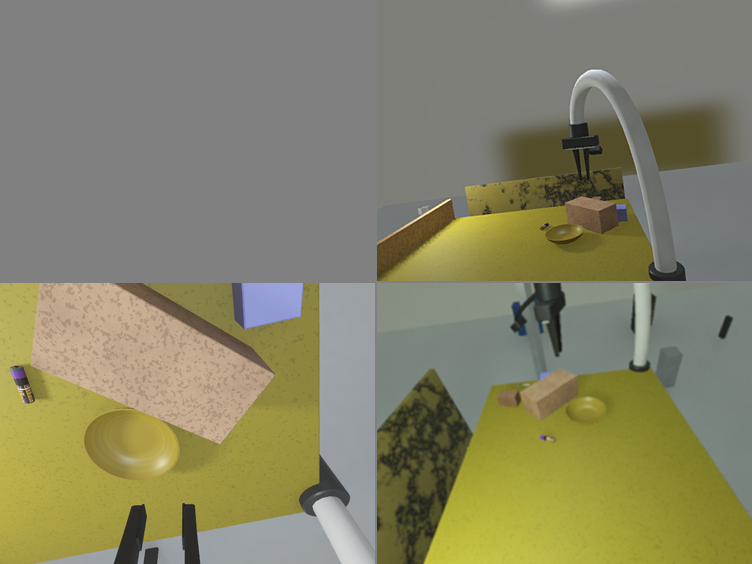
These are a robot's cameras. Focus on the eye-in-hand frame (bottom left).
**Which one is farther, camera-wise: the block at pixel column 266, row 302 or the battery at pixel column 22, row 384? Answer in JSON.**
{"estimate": "battery"}

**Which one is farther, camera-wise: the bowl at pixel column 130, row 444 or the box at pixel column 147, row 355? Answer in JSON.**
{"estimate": "bowl"}

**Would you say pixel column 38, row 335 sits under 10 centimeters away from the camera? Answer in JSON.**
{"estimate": false}

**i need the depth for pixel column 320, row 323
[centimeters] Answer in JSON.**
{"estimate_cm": 105.2}

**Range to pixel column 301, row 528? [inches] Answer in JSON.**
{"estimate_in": 83.8}

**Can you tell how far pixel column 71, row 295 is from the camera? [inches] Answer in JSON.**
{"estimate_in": 6.3}

